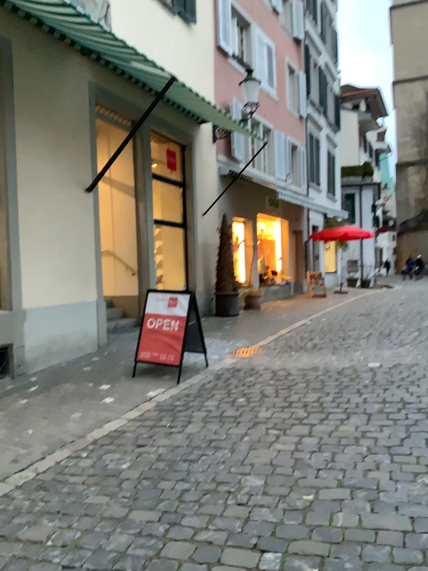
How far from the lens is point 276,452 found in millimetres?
3139

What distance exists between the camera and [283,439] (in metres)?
3.35

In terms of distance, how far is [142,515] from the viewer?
2531mm

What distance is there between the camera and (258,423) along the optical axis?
146 inches

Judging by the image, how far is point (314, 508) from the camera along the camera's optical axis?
2.41 m

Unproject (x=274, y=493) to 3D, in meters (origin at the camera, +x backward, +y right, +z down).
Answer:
(-2.62, 0.34, 1.18)

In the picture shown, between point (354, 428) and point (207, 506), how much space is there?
4.48ft

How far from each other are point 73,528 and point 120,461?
774 mm

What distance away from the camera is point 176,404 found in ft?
14.6

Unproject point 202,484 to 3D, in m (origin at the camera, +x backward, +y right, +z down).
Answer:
(-2.81, -0.06, 1.22)

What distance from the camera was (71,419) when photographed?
4.18m

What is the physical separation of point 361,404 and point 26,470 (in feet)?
8.59

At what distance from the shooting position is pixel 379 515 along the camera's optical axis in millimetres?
2285

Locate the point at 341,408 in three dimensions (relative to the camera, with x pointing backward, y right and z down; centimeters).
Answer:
(-387, 105, 106)

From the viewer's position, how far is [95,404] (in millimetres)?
4574
